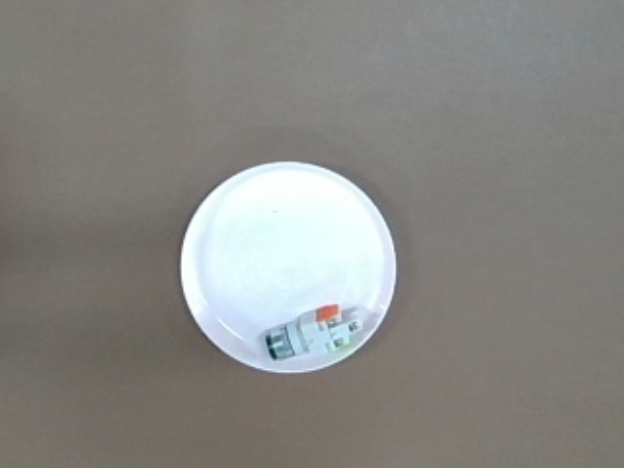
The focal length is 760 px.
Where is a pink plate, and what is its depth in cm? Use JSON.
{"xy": [252, 242], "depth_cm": 65.7}
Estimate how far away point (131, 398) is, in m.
0.69
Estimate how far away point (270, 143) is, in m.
0.65
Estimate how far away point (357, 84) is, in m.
0.64
